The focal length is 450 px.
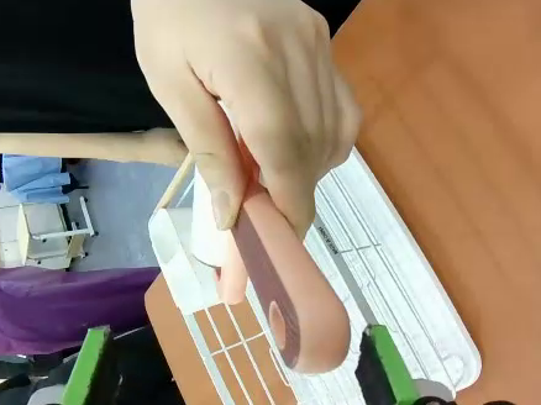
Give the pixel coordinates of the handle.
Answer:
[287, 315]

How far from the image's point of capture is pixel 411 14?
0.47 m

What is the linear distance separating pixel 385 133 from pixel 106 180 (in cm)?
301.0

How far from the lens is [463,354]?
447 mm

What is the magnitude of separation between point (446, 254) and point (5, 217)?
379.1 centimetres

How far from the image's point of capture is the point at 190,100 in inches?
7.89

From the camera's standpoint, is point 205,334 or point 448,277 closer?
point 448,277

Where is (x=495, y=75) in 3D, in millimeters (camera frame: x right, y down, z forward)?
(229, -129, 404)

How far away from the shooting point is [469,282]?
0.45m

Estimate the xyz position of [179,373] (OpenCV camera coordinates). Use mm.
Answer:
(-214, 407, 1000)

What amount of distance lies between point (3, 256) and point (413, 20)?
3697 millimetres

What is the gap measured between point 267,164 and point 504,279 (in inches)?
13.66

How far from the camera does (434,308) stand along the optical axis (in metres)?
0.48

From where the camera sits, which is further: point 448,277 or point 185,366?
point 185,366

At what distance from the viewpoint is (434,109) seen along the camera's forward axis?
0.46 metres

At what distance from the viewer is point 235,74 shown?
0.617 ft

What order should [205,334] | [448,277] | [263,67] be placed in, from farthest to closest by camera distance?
1. [205,334]
2. [448,277]
3. [263,67]

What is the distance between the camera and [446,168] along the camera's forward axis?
462mm
